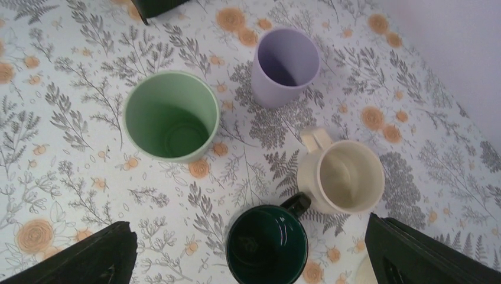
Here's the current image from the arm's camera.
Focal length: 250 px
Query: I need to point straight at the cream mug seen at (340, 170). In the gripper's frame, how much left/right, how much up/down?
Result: Right 12.4 centimeters; down 12.7 centimeters.
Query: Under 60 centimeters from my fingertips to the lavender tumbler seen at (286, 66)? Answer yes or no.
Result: Yes.
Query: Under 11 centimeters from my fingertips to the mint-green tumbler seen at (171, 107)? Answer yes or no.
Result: No.
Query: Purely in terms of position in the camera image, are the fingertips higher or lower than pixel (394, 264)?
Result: Higher.
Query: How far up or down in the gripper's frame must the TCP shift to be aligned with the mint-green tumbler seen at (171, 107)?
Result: Down 2.1 centimeters.
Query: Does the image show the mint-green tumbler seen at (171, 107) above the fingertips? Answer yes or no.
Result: Yes.
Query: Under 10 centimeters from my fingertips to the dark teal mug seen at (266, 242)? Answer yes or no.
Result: No.
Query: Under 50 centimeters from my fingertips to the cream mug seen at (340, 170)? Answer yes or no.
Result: Yes.
